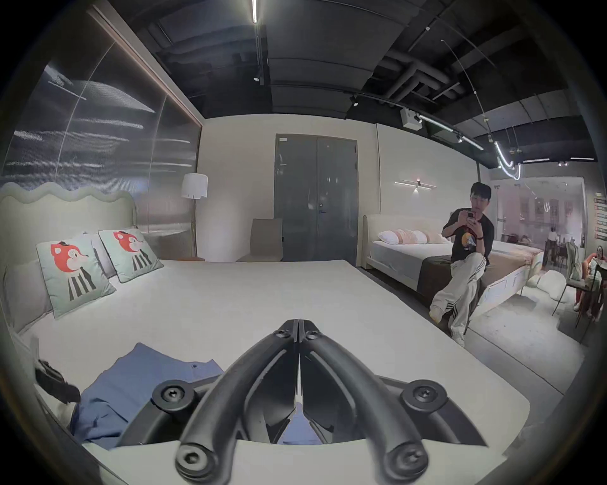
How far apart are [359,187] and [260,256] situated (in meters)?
2.09

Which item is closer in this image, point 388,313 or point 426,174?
point 388,313

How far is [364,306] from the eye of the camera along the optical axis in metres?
0.66

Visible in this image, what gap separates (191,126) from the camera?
7.109ft

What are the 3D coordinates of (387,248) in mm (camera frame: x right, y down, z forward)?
(1157, 65, 2302)

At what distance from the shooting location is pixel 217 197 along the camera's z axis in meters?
2.69

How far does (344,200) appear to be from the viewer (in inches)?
116.56

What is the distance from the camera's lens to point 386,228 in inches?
111.24

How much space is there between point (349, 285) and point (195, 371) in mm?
780

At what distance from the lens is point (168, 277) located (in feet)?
2.91

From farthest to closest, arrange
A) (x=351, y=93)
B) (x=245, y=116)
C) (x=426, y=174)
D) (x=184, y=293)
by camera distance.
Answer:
(x=426, y=174) → (x=245, y=116) → (x=351, y=93) → (x=184, y=293)

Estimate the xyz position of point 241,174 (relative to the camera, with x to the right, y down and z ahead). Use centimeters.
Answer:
(-102.8, -113.7, 270.1)

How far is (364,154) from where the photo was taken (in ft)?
9.46

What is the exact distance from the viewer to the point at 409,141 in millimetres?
2922

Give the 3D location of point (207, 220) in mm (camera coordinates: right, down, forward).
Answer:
(-1604, -391, 2714)

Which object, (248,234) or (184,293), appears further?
(248,234)

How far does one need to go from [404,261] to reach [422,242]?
1020 millimetres

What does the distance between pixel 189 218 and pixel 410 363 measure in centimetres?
308.8

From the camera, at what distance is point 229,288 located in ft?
2.70

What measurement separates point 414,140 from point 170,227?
15.311ft

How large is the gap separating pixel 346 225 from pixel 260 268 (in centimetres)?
216.7

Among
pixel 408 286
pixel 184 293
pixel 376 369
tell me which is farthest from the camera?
pixel 408 286

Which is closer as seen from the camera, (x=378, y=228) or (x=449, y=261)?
(x=449, y=261)
